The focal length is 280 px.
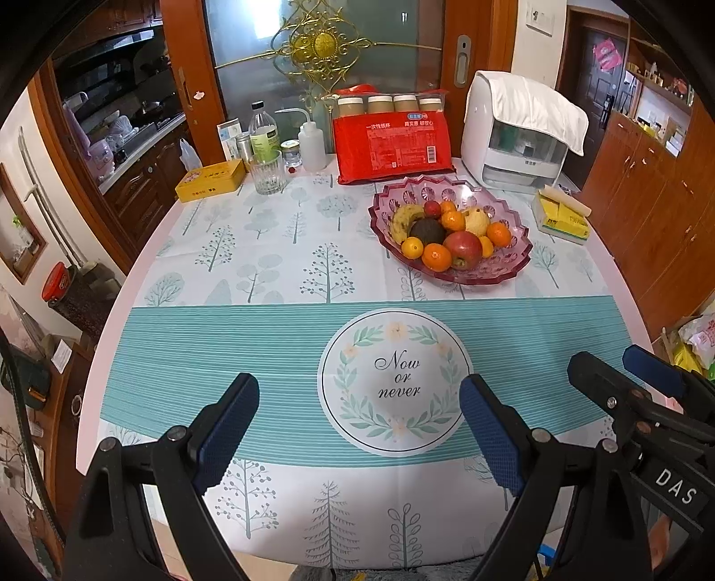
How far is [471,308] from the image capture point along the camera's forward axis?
396mm

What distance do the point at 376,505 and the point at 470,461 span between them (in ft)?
0.406

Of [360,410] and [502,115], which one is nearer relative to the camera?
[360,410]

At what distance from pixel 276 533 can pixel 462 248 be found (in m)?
0.462

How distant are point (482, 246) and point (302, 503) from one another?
440 mm

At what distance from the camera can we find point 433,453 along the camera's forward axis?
28.2 cm

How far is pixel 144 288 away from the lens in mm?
441

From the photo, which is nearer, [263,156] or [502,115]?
[502,115]

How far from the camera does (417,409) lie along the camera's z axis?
0.315 metres

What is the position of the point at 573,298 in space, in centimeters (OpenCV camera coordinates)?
(41.0, -0.9, 39.8)

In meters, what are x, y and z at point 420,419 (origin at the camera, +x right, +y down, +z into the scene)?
(0.078, 0.142, 0.308)

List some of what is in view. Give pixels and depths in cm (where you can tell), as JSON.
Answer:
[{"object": "banana", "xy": [402, 221], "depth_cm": 42.0}, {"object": "glass", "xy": [268, 174]}]

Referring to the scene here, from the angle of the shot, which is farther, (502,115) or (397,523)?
(502,115)

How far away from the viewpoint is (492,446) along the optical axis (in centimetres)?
7.8

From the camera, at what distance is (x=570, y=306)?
1.272 ft

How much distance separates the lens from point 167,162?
4.251 feet

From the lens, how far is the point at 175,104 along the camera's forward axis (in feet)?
4.288

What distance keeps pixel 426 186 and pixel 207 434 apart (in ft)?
1.751
